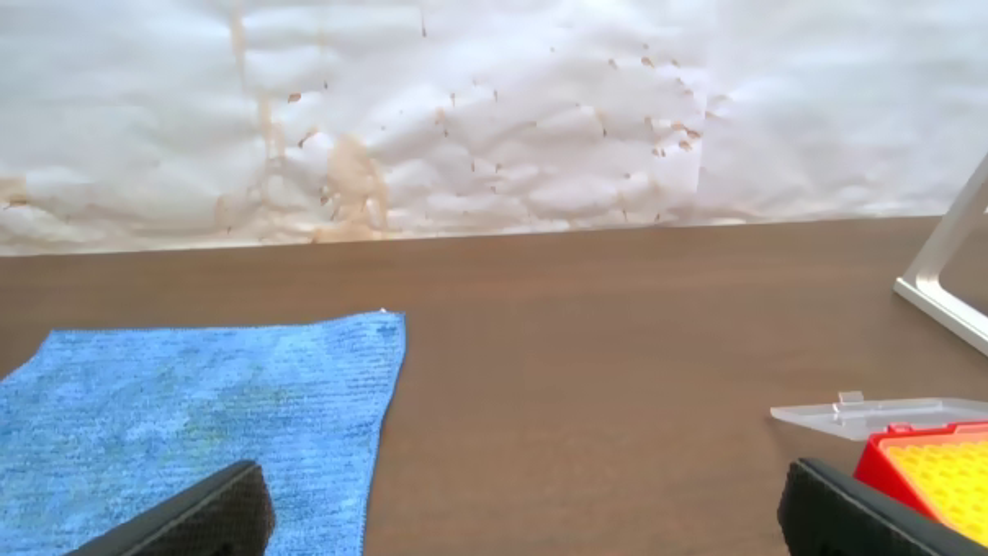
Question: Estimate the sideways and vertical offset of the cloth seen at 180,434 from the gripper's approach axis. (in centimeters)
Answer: left by 22.8, down by 15.9

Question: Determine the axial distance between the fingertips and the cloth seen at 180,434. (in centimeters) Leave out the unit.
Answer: 18.1

